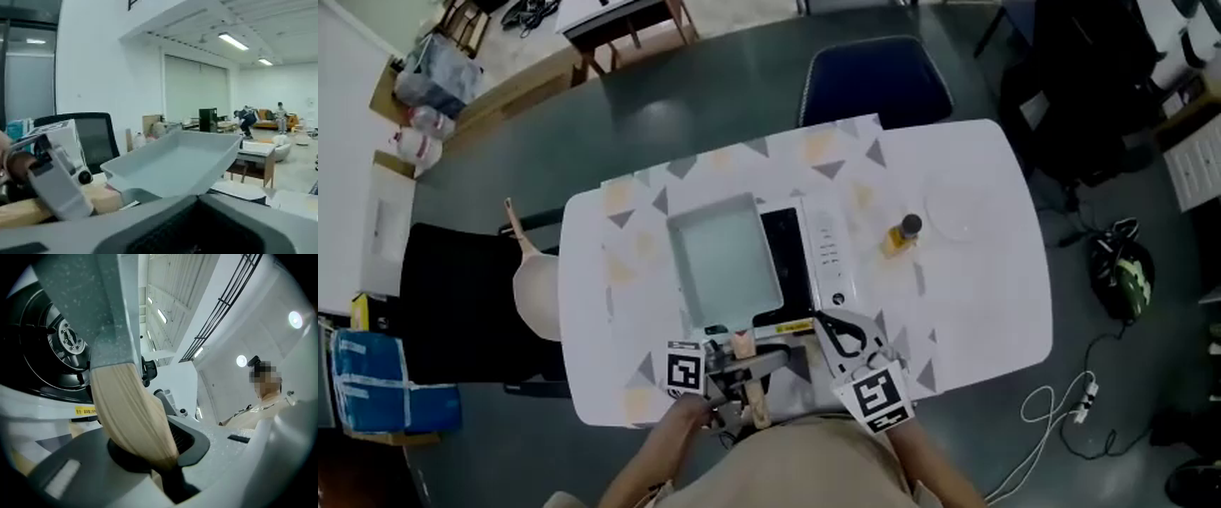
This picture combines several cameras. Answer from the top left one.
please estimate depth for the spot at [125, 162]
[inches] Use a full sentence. The depth of the spot at [125, 162] is 13.2 in.
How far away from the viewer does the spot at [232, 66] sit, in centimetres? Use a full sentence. The spot at [232, 66] sits 577.3 cm from the camera.
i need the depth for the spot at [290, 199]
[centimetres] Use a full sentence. The z-distance from the camera to the spot at [290, 199] is 33.1 cm.
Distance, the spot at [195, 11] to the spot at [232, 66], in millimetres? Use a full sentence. Taking depth into account, the spot at [195, 11] and the spot at [232, 66] are 3872 mm apart.
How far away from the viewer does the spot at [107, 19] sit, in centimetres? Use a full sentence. Seen from the camera, the spot at [107, 19] lies at a depth of 307.5 cm.
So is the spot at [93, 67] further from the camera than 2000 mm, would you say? yes
